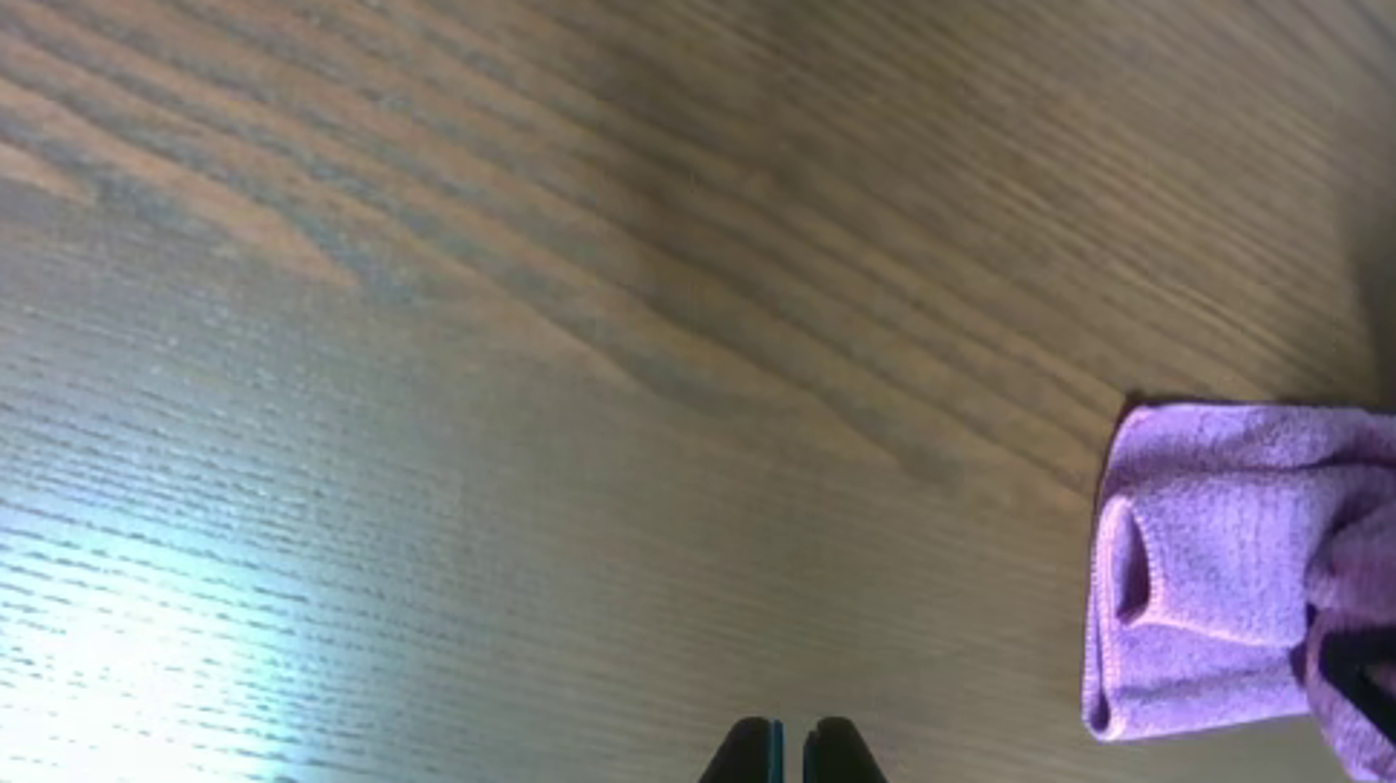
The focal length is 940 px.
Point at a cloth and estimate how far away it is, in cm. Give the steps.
Location: (1302, 519)
Edges: (1276, 716), (1329, 410)
Size in pixels = √((1329 − 1276)² + (716 − 410)²) = 311 px
Actual size ≈ 11.9 cm
Distance = focal length × actual size ÷ size in pixels = 940 × 11.9 ÷ 311 = 36.0 cm
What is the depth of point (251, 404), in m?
0.228
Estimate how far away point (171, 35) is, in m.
0.213
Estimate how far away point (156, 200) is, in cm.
21.6
